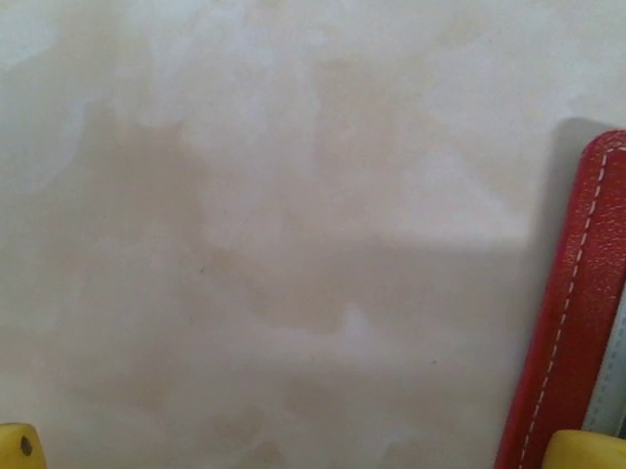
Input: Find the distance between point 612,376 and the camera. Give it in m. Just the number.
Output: 0.093
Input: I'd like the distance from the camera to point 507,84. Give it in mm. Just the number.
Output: 100
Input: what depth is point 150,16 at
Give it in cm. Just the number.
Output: 10.3
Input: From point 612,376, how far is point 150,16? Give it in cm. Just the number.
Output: 11.2
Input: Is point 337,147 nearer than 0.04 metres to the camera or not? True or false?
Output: False
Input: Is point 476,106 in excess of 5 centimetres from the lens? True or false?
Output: True
